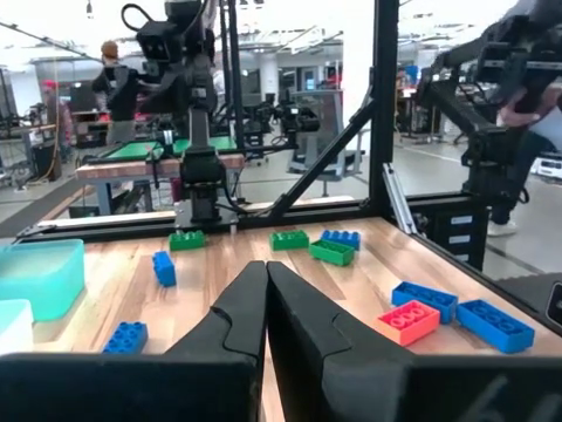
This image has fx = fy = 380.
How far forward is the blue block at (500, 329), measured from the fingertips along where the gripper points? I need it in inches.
Around 8.2in.
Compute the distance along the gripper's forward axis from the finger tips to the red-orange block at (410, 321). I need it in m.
Around 0.230m.
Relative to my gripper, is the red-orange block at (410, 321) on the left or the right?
Right.
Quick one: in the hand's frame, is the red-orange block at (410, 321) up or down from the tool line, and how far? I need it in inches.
Down 7.1in.
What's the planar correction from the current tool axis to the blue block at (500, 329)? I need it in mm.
Right 245mm, down 174mm.
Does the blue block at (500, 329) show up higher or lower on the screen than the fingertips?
Lower.
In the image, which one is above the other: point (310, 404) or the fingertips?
The fingertips.
